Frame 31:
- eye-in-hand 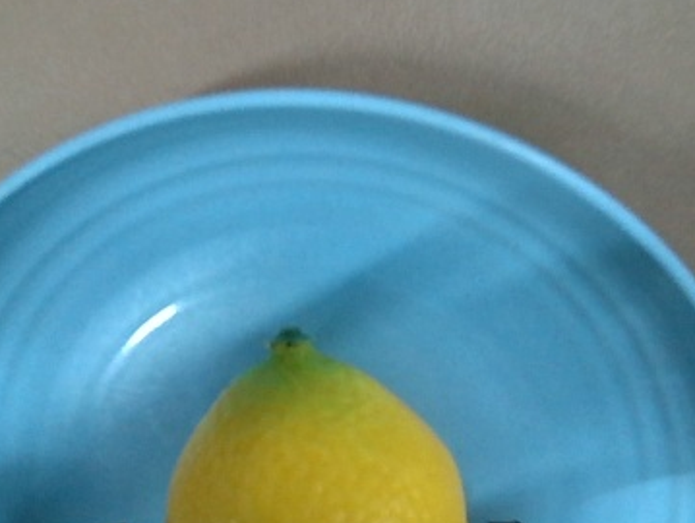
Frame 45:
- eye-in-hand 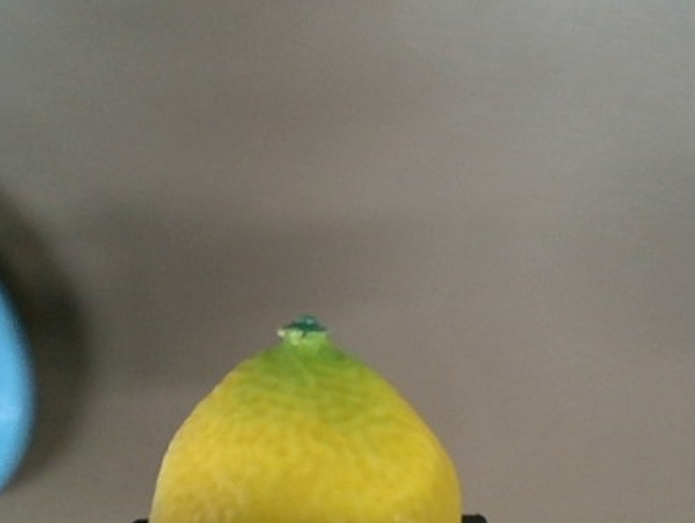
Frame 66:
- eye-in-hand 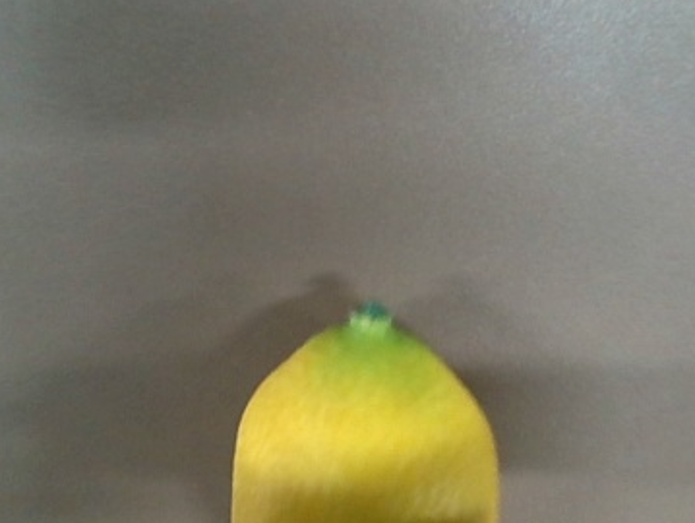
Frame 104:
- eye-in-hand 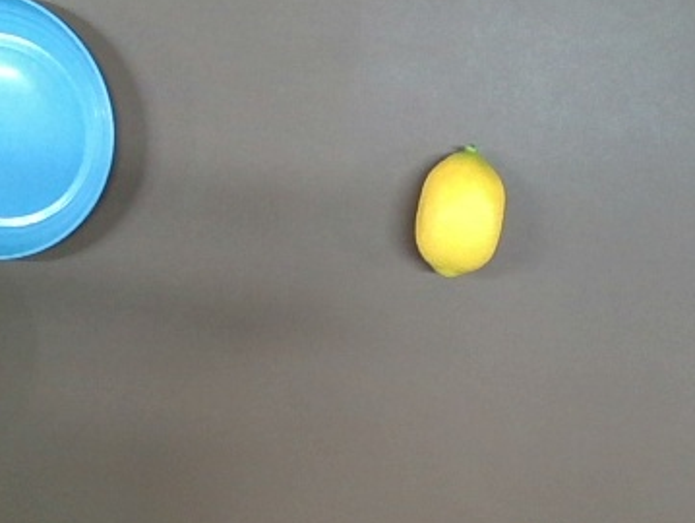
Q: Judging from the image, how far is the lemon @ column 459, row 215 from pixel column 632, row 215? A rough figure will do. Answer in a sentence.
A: Taking depth into account, the lemon @ column 459, row 215 and pixel column 632, row 215 are 0.15m apart.
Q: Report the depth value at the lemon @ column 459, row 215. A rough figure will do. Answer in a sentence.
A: The z-distance from the camera to the lemon @ column 459, row 215 is 0.51m.
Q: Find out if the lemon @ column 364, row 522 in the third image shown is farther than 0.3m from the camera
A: No.
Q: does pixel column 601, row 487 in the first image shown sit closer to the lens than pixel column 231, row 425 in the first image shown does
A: No.
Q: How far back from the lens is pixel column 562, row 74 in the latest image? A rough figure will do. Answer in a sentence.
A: The photo places pixel column 562, row 74 in the latest image at a depth of 0.54m.
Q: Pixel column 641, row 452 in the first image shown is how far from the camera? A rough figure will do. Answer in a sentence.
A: The photo places pixel column 641, row 452 in the first image shown at a depth of 0.16m.
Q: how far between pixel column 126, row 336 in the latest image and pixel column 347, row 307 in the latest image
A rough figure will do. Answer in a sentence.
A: A straight line from pixel column 126, row 336 in the latest image to pixel column 347, row 307 in the latest image would be 0.18m long.
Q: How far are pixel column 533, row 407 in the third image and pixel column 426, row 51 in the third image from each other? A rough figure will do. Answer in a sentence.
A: The distance from pixel column 533, row 407 in the third image to pixel column 426, row 51 in the third image is 0.09m.
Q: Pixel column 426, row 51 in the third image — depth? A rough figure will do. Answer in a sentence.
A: Pixel column 426, row 51 in the third image is at a depth of 0.17m.
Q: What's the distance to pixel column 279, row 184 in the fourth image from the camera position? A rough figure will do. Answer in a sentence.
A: Relative to the camera, pixel column 279, row 184 in the fourth image sits at a depth of 0.57m.
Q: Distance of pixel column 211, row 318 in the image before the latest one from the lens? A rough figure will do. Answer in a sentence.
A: The distance from the camera to pixel column 211, row 318 in the image before the latest one is 0.19m.
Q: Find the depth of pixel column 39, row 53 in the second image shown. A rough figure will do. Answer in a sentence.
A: Pixel column 39, row 53 in the second image shown has a depth from the camera of 0.29m.
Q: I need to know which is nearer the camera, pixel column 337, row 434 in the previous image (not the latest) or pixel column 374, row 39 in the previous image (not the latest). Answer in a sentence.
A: From the camera's viewpoint, the closer of pixel column 337, row 434 in the previous image (not the latest) and pixel column 374, row 39 in the previous image (not the latest) is pixel column 337, row 434 in the previous image (not the latest).
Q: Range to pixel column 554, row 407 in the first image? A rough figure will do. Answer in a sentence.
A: Seen from the camera, pixel column 554, row 407 in the first image lies at a depth of 0.17m.
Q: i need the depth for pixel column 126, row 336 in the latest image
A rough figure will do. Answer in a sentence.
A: The distance from the camera to pixel column 126, row 336 in the latest image is 0.61m.
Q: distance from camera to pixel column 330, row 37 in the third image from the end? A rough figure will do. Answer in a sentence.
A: The z-distance from the camera to pixel column 330, row 37 in the third image from the end is 0.28m.
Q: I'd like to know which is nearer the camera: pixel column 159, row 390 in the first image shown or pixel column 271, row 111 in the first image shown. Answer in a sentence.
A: Out of pixel column 159, row 390 in the first image shown and pixel column 271, row 111 in the first image shown, closest to the camera is pixel column 271, row 111 in the first image shown.
